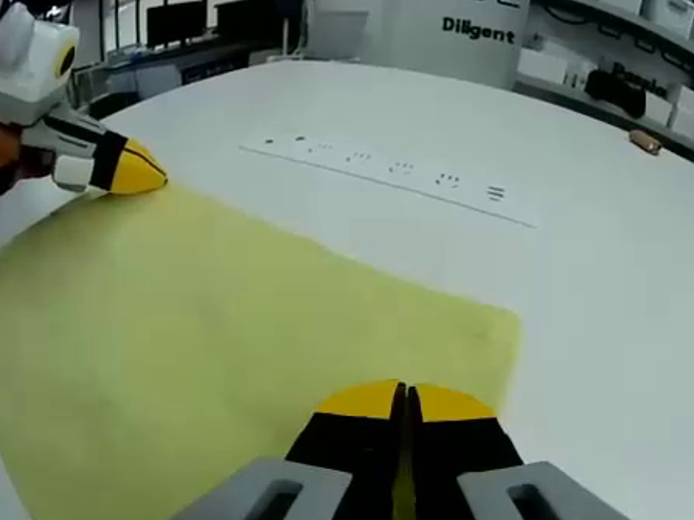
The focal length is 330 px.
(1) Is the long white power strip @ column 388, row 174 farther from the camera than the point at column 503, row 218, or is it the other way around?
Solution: The long white power strip @ column 388, row 174.
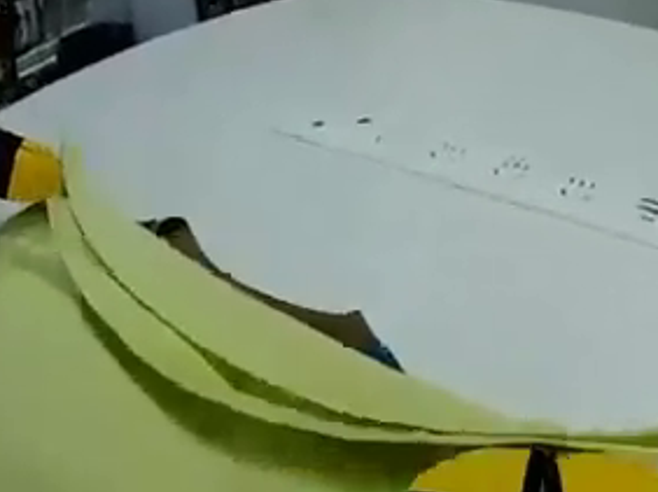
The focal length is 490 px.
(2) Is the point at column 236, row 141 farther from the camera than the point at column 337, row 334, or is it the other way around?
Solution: The point at column 236, row 141.
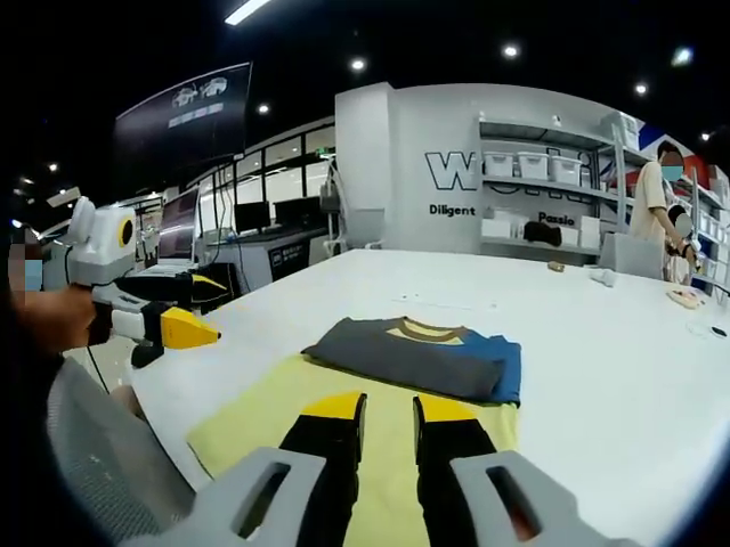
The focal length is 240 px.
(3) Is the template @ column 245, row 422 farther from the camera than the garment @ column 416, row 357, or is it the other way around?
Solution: The garment.
